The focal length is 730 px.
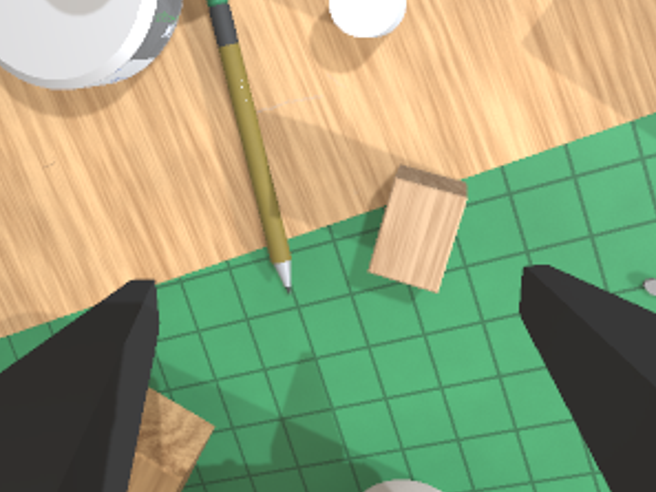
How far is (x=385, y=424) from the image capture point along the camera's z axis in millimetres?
325

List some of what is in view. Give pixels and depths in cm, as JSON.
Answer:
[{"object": "cylinder", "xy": [367, 1], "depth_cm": 24.7}, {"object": "pen", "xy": [248, 122], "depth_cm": 28.9}, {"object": "block", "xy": [418, 228], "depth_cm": 26.8}]

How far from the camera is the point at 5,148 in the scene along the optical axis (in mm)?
319

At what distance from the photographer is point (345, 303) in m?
0.313

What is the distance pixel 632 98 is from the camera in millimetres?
272

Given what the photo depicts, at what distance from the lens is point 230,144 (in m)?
0.301

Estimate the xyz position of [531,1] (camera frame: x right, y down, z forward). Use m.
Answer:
(0.074, -0.090, 0.267)

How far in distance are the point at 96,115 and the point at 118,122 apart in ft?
0.035

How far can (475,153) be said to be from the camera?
0.938 feet

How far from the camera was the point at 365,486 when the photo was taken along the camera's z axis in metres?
0.335

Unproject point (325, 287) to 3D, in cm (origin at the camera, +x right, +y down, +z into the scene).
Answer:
(-0.1, 1.8, 31.2)

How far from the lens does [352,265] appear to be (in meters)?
0.308
